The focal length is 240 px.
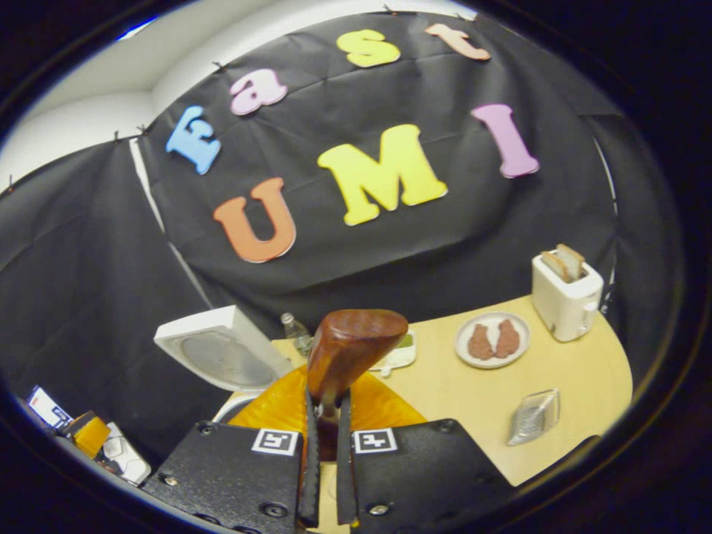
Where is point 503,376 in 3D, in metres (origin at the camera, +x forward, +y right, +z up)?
(0.422, 0.356, -0.278)

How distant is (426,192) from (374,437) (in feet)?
2.56

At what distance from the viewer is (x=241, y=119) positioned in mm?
679

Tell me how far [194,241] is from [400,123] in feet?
3.14

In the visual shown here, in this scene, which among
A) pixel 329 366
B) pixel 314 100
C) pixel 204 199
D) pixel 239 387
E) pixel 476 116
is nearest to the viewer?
pixel 329 366

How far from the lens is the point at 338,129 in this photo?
2.260 ft

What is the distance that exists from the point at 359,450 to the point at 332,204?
0.80 metres

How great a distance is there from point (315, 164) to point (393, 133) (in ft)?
0.96

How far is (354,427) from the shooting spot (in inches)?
3.03

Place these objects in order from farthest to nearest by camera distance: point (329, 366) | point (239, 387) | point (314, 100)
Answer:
1. point (314, 100)
2. point (239, 387)
3. point (329, 366)

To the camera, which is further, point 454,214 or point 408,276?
point 408,276

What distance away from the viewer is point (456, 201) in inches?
28.01

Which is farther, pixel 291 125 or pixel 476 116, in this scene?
pixel 291 125

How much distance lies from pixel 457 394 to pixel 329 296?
604 mm

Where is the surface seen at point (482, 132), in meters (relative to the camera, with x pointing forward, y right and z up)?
(0.596, 0.446, 0.504)

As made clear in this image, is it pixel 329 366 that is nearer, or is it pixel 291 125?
pixel 329 366

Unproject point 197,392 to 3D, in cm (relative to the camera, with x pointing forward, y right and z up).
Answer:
(90.3, -81.6, -77.3)

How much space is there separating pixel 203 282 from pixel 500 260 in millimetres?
1223

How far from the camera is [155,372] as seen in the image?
0.76 m

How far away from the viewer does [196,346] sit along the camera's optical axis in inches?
13.35

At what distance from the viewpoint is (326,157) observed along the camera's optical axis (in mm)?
730

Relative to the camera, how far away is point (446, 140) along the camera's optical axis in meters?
0.65

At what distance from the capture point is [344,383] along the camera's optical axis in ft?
0.30
